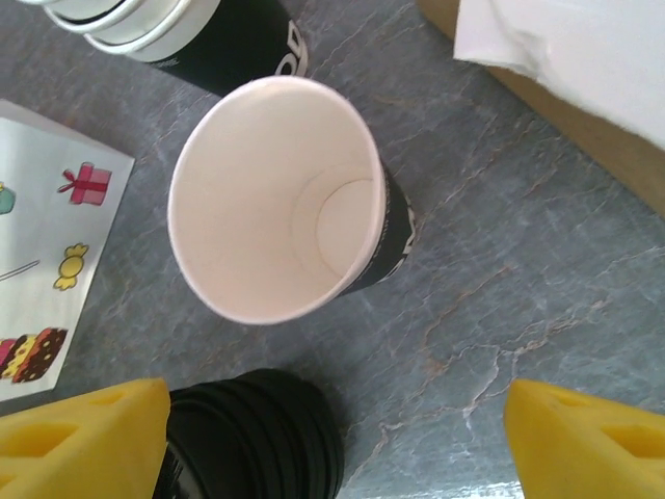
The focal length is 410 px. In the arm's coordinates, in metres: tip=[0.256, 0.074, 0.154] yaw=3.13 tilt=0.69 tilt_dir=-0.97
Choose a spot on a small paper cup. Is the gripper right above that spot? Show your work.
Small paper cup: at (132, 20)
Going straight down, the gripper lands at: (450, 333)
Offset right in the image: about -0.102 m
Offset up in the image: about 0.134 m
Image right, in the arm's axes = (cos(yaw), sin(yaw)) = (cos(3.13), sin(3.13)) = (-1.000, 0.012)
Image up, in the arm's axes = (-sin(yaw), cos(yaw)) = (-0.012, -1.000)
Move = offset right * image right + offset up * image up = -0.102 * (-1.000, 0.012) + 0.134 * (-0.012, -1.000) = (0.100, -0.135) m
New position = tip + move = (0.256, 0.074) + (0.100, -0.135) = (0.356, -0.061) m
Distance to move = sqrt(0.100^2 + (-0.135)^2) = 0.168 m
Lined up (within 0.02 m)? 0.168 >= 0.02, so no
